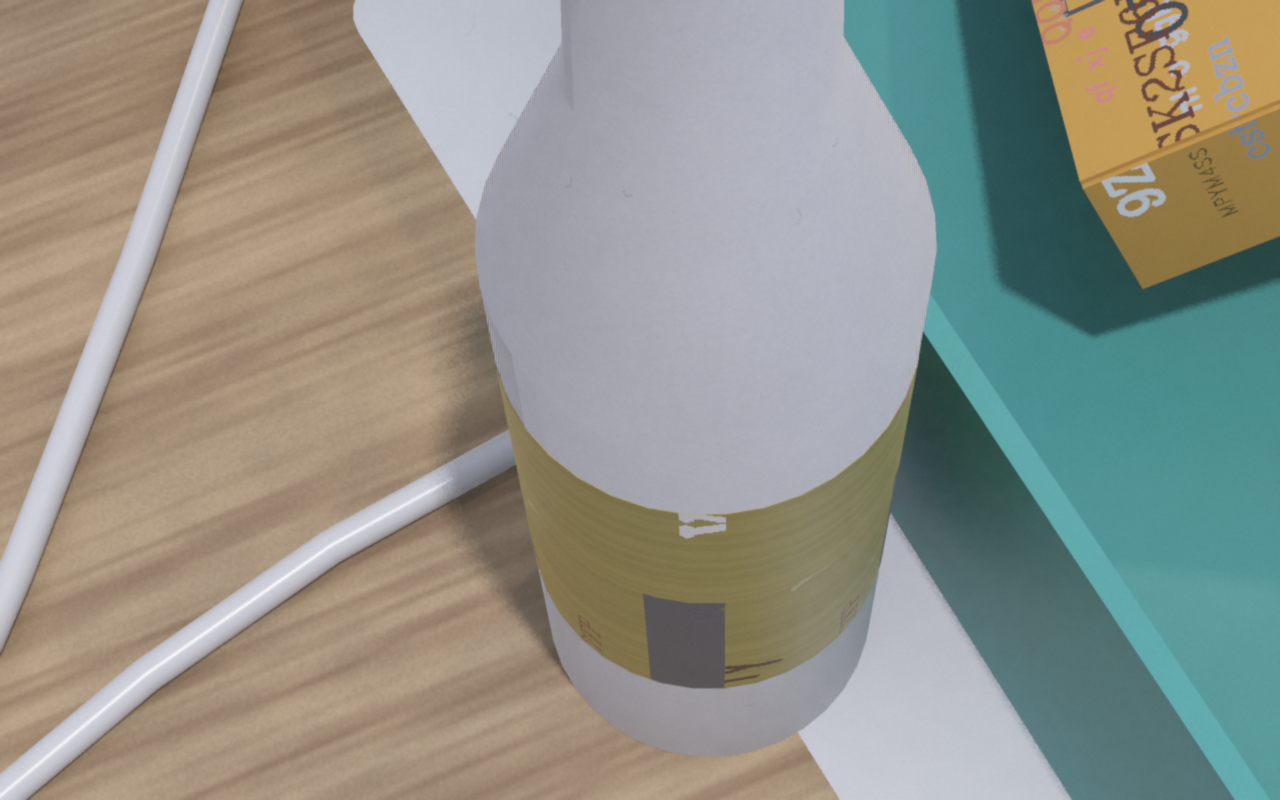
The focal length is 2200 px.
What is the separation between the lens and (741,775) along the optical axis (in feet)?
1.298

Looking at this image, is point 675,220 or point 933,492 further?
point 933,492

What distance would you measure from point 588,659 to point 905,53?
6.17 inches

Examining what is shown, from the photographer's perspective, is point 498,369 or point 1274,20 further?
point 1274,20

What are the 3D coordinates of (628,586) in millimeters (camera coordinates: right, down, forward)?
(-2, 28, 325)

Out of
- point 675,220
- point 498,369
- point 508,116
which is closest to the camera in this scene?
point 675,220

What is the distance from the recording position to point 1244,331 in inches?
16.81

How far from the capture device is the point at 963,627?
406 mm

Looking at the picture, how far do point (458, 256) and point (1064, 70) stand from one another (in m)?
0.129

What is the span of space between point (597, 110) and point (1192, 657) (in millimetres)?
206

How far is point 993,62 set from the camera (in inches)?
17.93

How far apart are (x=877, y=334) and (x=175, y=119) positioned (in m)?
0.225

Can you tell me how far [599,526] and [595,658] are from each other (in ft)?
0.218

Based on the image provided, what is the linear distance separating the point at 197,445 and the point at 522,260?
0.577 ft

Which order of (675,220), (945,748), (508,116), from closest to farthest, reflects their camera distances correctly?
(675,220), (945,748), (508,116)

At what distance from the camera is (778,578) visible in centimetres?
32.0

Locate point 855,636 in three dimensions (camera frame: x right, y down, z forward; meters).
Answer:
(0.037, 0.041, 0.379)

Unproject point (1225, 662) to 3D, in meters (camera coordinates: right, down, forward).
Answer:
(0.106, 0.048, 0.398)

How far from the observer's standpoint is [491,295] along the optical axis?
0.917 ft

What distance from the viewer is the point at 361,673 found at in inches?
15.99

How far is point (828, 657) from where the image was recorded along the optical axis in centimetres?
37.0

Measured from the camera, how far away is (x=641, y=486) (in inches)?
11.34

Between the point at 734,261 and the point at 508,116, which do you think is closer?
the point at 734,261
